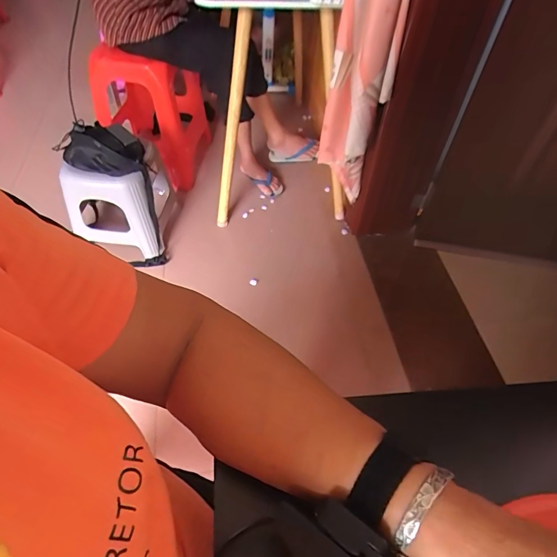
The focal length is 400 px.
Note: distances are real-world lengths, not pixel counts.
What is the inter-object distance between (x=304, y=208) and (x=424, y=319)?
657mm

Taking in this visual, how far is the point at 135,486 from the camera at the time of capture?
0.202m

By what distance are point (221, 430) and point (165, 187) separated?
1392mm

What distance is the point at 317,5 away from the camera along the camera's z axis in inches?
39.69

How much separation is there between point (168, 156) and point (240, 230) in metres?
0.474

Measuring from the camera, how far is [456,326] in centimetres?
151.5

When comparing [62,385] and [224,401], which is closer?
[62,385]

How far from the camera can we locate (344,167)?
136.6 cm

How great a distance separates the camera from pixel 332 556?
0.201m

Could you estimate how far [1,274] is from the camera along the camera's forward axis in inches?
7.34

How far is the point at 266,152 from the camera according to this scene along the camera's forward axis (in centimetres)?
168.2

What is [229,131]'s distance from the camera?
1.323 meters

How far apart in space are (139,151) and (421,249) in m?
1.023

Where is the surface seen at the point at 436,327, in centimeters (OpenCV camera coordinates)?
(60.9, 18.8, 154.4)

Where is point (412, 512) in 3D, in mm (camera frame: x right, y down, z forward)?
(67, 117, 200)

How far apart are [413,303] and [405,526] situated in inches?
55.46

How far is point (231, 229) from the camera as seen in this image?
1.910 metres

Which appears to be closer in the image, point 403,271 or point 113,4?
point 113,4

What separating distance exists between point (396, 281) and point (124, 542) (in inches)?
56.64

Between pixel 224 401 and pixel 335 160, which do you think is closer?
pixel 224 401

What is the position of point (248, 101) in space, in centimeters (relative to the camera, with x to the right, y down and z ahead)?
(-10.6, -63.7, 144.1)

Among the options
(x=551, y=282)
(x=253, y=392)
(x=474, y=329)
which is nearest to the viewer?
(x=253, y=392)

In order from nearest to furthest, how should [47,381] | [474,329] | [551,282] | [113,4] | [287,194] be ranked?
[47,381], [113,4], [551,282], [474,329], [287,194]
